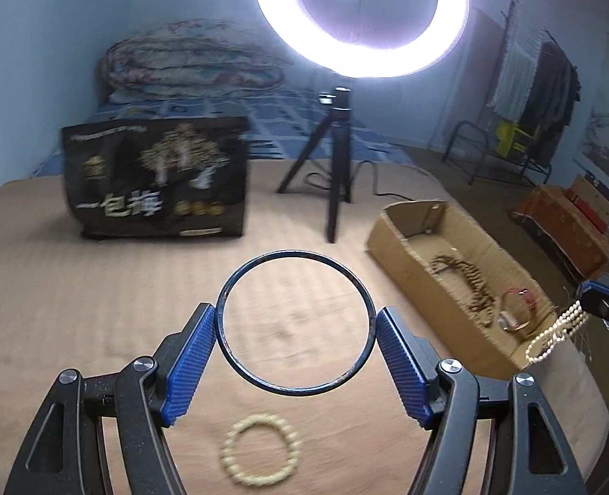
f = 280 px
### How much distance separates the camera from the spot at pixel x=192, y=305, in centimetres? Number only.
25.8

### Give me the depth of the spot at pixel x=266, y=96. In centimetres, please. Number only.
100.0

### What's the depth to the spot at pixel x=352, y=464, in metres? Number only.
0.170

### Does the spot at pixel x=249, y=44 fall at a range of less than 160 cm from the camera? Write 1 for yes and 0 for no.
1

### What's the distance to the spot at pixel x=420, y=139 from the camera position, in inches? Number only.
76.4

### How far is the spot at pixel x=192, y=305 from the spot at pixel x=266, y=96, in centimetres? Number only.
99.8

